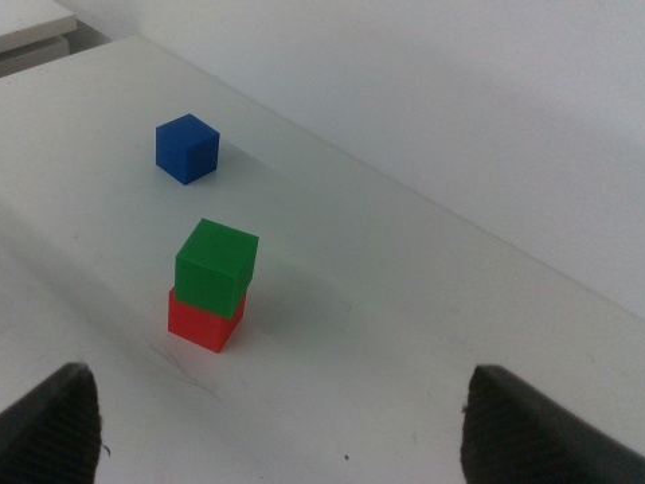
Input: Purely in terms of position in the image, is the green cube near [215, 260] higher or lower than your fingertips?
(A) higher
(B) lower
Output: (A) higher
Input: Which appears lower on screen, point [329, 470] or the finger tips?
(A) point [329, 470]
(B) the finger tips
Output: (A) point [329, 470]
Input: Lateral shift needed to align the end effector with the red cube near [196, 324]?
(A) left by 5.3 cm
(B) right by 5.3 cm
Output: (A) left by 5.3 cm
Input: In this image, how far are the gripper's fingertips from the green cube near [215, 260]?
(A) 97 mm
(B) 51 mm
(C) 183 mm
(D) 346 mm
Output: (D) 346 mm
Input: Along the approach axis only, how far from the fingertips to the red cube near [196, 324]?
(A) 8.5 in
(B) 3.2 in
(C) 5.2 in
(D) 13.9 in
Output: (D) 13.9 in
